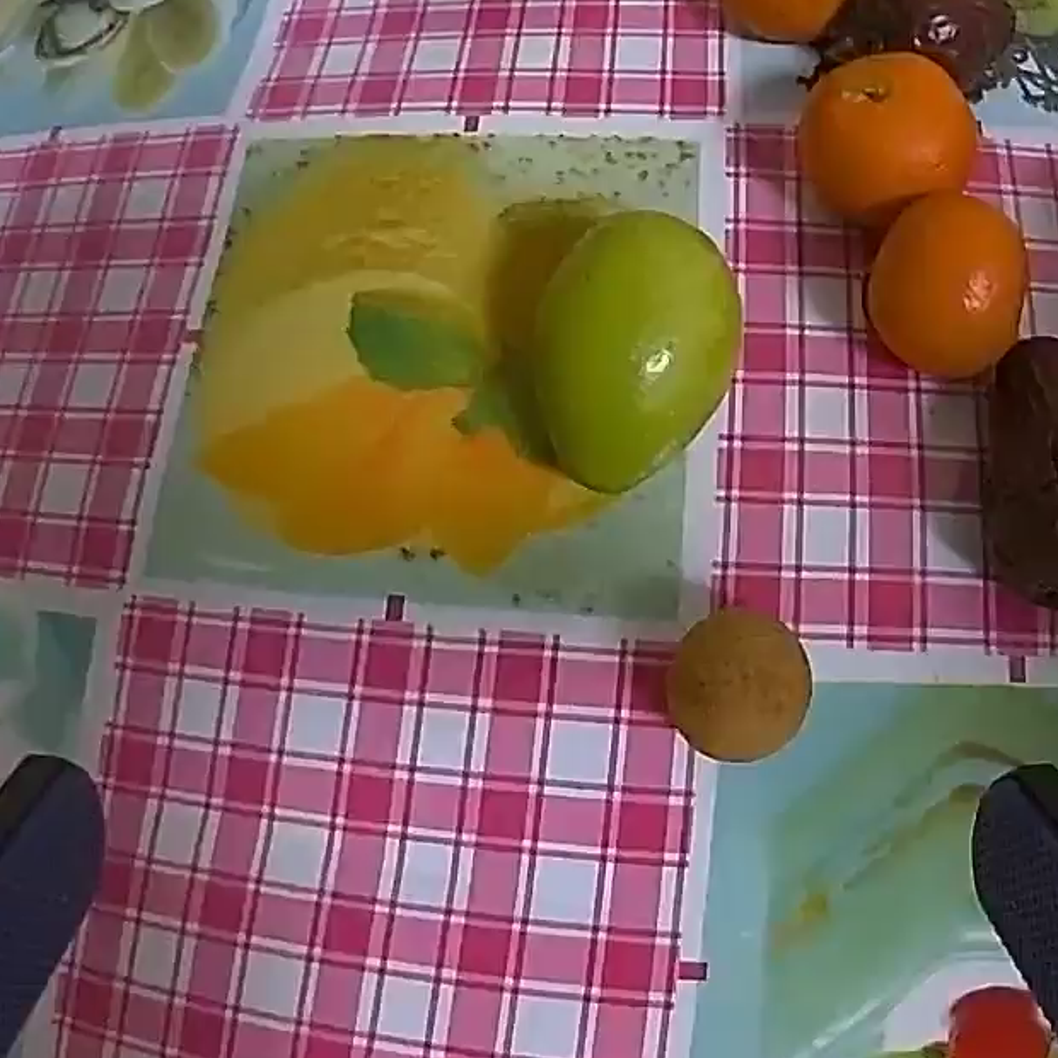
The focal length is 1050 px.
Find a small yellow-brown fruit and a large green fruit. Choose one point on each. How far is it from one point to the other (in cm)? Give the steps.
Small yellow-brown fruit: pixel (744, 685), depth ≈ 17.0 cm
Large green fruit: pixel (640, 308), depth ≈ 18.4 cm
Gap in the image plane ≈ 6.6 cm
Depth gap = 18.4 - 17.0 = 1.4 cm
Straight-line distance = sqrt(gap in the image plane^2 + depth gap^2) = sqrt(6.6^2 + 1.4^2) = 6.7 cm
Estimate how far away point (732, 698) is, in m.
0.17
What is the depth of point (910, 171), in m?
0.19
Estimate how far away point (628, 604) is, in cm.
19.8
